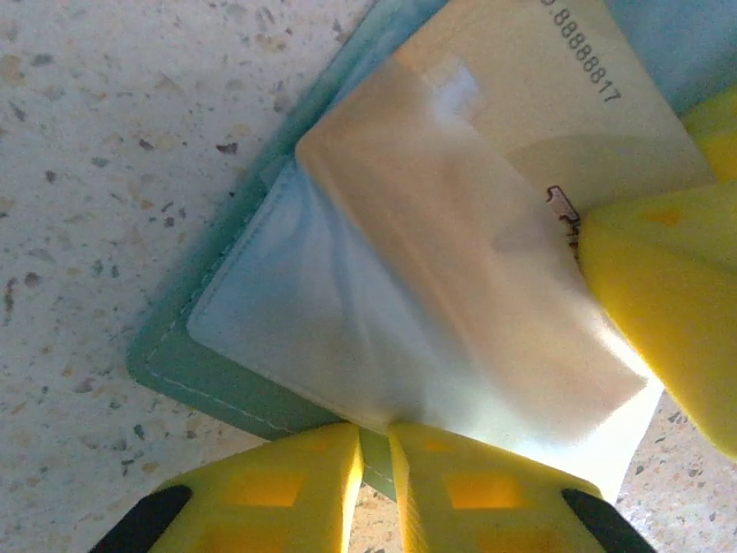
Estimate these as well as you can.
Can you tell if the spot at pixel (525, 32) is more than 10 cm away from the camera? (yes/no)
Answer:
No.
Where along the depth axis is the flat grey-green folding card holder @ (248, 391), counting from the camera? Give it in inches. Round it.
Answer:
Approximately 3 in.
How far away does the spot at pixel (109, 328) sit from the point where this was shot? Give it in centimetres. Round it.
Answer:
Approximately 7 cm.
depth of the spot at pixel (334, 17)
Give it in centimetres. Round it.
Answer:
Approximately 7 cm.
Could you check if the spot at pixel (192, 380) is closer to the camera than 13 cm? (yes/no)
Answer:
Yes.
